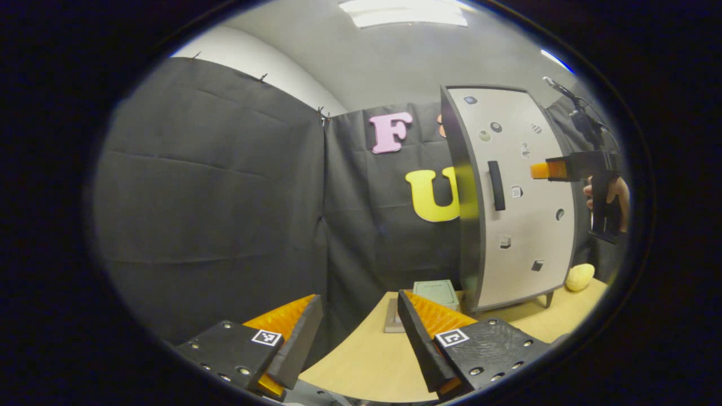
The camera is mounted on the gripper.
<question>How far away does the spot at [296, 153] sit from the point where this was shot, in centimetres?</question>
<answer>106 centimetres from the camera.</answer>
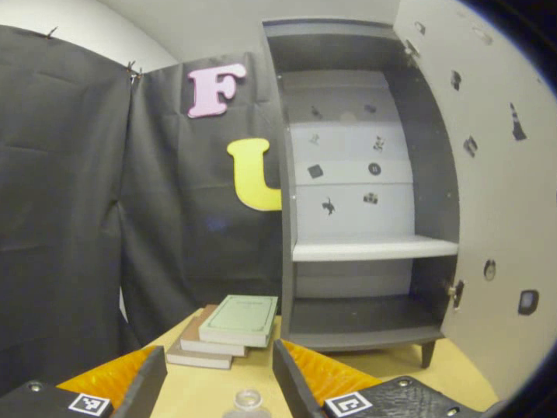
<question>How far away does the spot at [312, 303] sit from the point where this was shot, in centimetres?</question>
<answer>68 centimetres from the camera.</answer>
